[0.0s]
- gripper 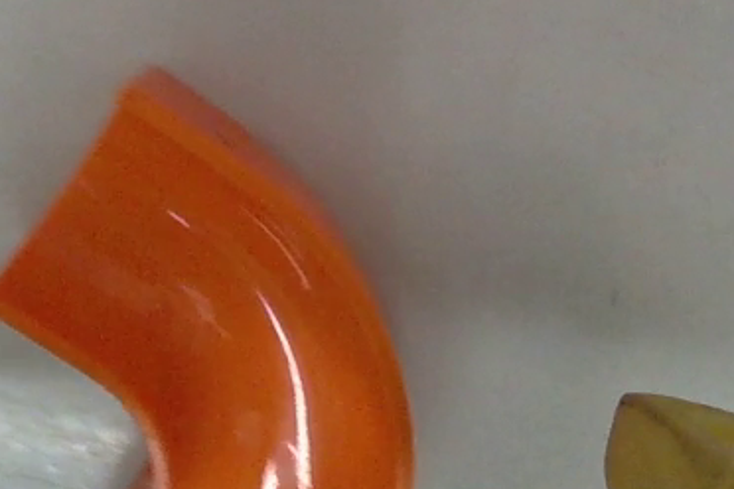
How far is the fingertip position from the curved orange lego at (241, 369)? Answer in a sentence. It measures 0.009 m.
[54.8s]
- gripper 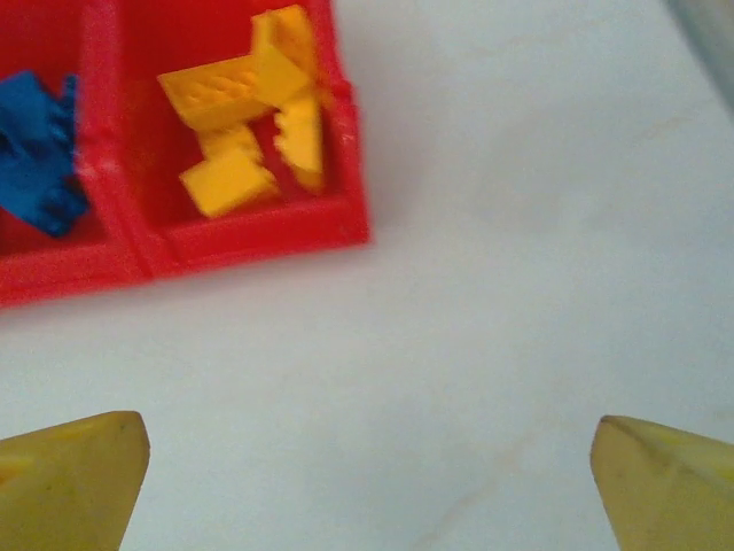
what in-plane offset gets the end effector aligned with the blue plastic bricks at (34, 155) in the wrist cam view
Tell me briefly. About 0.181 m to the left and 0.022 m up.
